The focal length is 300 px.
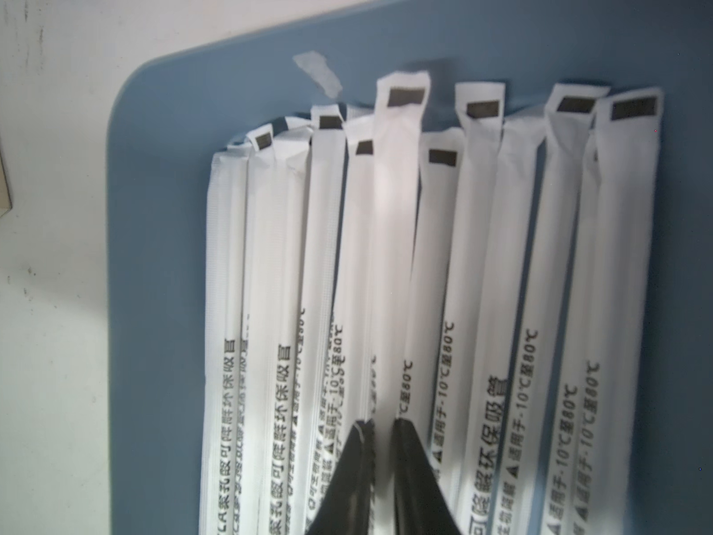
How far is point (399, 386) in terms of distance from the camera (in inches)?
3.79

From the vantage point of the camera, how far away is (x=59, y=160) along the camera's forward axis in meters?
0.19

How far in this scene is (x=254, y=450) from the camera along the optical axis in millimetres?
131

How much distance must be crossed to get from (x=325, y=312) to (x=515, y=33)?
0.329ft

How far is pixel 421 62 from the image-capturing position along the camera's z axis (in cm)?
8.5

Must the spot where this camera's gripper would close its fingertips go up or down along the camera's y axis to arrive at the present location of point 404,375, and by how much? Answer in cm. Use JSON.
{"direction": "up", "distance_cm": 1.8}

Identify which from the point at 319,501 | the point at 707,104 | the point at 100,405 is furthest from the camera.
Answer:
the point at 100,405

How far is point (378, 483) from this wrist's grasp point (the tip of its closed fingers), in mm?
14

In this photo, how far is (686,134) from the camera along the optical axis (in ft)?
0.24

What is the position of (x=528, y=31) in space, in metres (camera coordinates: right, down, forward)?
(0.046, -0.058, 0.077)

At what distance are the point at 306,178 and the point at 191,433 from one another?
11.9 centimetres

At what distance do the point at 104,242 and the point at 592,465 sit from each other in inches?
9.51

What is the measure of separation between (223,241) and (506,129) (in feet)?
0.38

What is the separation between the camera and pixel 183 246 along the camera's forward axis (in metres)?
0.13

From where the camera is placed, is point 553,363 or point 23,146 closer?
point 553,363

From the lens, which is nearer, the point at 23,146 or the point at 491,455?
the point at 491,455

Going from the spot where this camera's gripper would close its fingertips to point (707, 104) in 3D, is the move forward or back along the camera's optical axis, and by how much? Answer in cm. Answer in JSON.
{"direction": "back", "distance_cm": 2.4}

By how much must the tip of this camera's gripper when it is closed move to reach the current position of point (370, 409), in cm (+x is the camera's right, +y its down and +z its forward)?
(-0.1, -0.5, 0.8)

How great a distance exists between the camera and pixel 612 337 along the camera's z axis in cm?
8.5

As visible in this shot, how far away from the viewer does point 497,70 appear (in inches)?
3.30

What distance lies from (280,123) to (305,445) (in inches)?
4.73

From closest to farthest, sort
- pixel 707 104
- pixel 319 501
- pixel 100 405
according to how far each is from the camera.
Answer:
pixel 707 104
pixel 319 501
pixel 100 405

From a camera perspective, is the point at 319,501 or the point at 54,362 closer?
the point at 319,501

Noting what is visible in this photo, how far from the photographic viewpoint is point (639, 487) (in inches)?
3.46

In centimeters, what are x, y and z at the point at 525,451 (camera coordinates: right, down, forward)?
(5.5, 5.5, 9.4)

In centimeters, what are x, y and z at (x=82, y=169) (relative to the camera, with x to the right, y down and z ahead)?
(-15.6, -5.3, 18.1)

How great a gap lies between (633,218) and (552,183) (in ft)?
0.08
